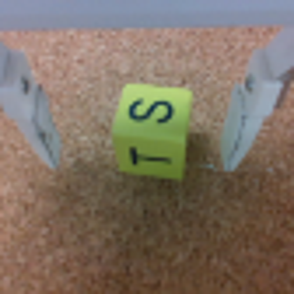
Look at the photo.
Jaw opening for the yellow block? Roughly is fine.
32 millimetres
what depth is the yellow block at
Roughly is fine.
159 millimetres
